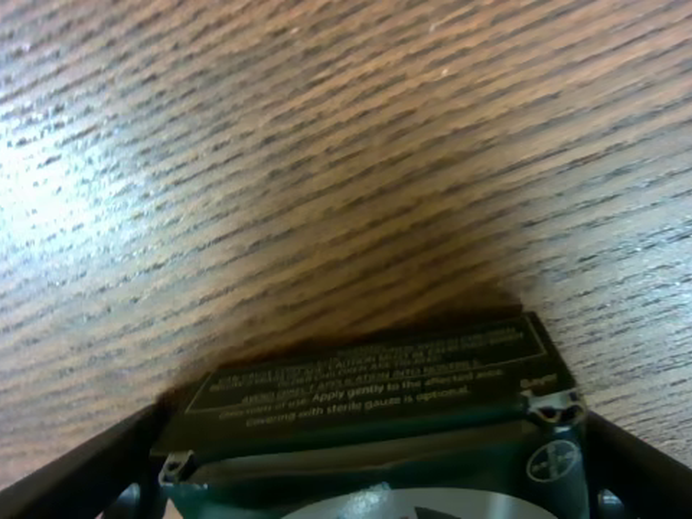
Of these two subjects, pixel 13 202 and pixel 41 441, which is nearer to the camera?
pixel 13 202

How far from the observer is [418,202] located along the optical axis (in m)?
0.076

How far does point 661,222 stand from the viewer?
0.074 metres

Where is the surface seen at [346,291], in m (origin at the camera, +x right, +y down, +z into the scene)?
(0.000, 0.006, 0.084)

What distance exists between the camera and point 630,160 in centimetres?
7.0

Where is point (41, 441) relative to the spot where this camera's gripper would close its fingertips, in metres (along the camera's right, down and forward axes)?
(-0.072, 0.005, 0.010)

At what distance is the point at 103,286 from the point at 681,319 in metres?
0.105

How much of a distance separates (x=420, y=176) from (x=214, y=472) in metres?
0.054

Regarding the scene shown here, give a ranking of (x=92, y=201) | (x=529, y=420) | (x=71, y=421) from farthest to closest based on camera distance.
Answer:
(x=71, y=421), (x=92, y=201), (x=529, y=420)

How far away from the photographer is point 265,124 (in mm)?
74

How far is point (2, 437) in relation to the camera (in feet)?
0.345

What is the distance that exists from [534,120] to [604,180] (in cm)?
1.6

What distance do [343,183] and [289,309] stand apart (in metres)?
0.025

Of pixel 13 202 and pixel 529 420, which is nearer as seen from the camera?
pixel 529 420

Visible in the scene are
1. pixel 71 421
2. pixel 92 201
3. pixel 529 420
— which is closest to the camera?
pixel 529 420

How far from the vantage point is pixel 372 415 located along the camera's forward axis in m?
0.067

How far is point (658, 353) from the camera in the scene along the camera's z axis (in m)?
0.084

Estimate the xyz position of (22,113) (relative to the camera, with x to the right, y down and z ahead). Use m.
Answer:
(-0.050, -0.023, 0.075)

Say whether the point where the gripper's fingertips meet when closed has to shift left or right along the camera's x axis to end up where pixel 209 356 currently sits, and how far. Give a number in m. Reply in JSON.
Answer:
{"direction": "left", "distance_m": 0.032}

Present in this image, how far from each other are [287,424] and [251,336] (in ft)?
0.075

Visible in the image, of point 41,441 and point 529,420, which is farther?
point 41,441

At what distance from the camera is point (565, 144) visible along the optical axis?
0.232 feet

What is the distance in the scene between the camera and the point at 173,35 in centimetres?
6.9

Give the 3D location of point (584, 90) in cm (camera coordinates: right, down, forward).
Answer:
(3.6, -2.5, 6.7)

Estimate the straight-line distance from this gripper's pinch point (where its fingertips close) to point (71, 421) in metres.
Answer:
0.064

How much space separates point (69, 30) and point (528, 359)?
0.273ft
